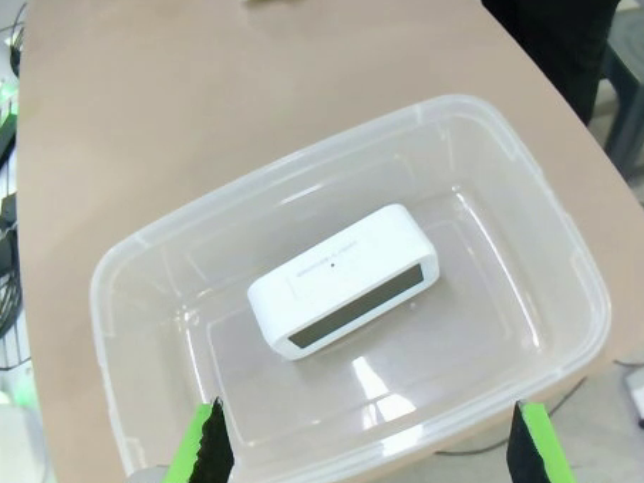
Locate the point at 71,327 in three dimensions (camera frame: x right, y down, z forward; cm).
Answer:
(-25.5, 8.5, 47.9)

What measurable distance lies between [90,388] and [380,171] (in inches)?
13.11

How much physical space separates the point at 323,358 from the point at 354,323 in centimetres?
4.4

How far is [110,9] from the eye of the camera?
27.17 inches

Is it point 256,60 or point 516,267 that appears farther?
point 256,60

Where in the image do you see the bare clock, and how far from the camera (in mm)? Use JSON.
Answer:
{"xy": [343, 280], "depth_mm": 350}

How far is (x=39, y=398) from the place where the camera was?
1.498ft

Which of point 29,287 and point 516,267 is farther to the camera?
point 29,287

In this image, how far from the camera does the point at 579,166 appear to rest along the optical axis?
41.5 cm

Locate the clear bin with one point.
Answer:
(155, 240)

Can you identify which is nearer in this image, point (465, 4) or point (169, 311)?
point (169, 311)

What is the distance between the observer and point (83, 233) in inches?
20.56

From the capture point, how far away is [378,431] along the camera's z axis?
1.227 feet

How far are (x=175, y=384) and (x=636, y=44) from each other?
1196 mm

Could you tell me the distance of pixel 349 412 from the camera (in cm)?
38.5

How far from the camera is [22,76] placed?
69.1 centimetres

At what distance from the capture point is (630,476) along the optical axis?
1012 millimetres

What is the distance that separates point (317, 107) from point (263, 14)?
0.174 m

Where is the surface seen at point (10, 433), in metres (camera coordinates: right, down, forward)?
(-0.405, 0.243, 0.550)
